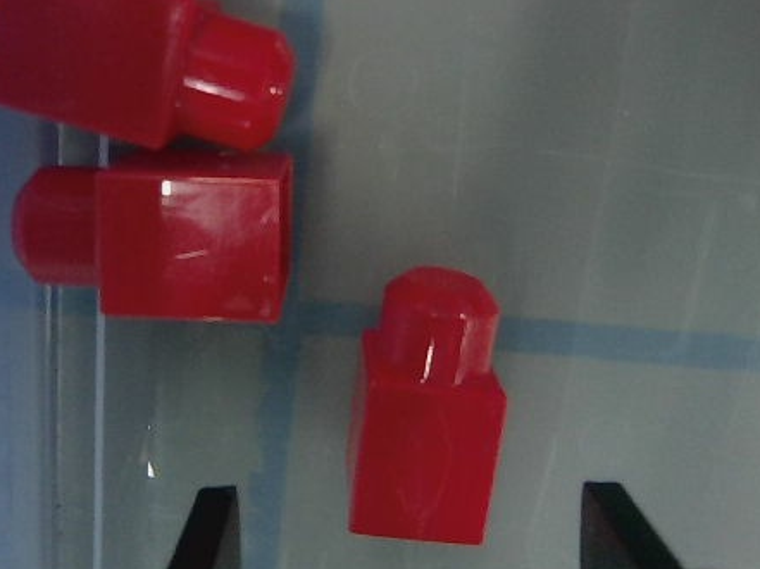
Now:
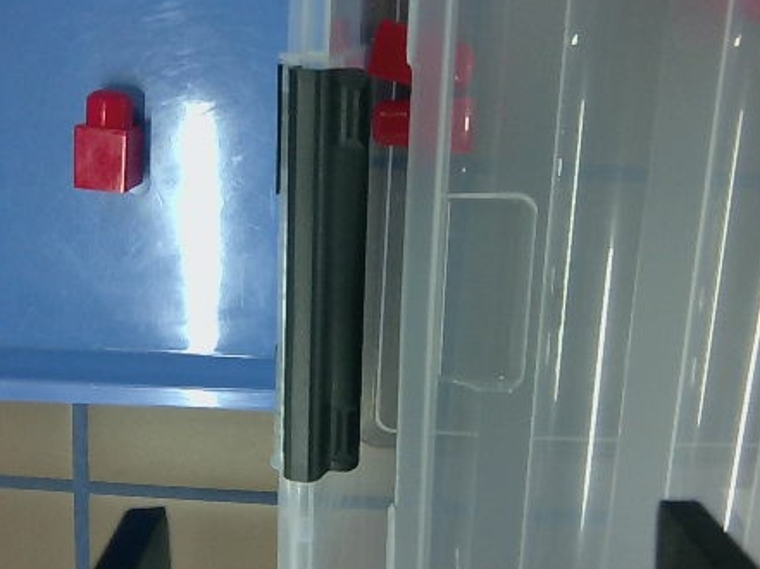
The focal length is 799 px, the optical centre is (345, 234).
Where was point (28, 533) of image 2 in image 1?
out of view
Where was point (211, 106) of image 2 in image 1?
out of view
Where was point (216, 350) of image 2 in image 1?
out of view
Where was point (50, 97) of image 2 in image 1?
out of view
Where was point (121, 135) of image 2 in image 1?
out of view
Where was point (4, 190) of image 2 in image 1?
out of view
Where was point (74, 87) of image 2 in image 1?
out of view
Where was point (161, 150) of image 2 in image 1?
out of view
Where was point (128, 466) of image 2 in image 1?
out of view
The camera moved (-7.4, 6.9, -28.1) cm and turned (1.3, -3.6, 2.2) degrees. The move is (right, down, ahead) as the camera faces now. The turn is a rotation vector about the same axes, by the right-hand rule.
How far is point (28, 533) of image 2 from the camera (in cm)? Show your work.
In image 1: out of view, so can't triangulate
Depth by eye ≈ 55.5 cm
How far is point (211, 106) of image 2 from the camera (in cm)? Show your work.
In image 1: out of view, so can't triangulate
Depth by eye ≈ 48.1 cm
